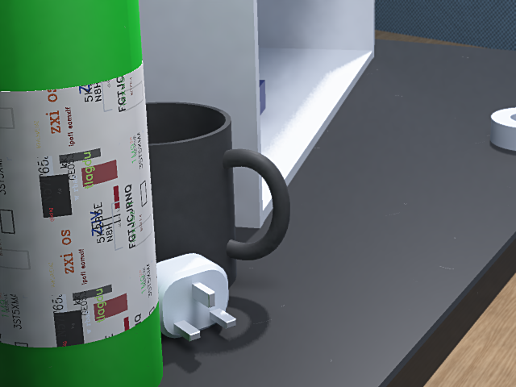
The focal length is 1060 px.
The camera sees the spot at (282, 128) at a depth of 879 millimeters.
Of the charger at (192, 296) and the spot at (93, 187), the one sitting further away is the charger at (192, 296).
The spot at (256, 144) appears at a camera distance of 675 millimeters.
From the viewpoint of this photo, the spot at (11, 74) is 422 millimeters away.
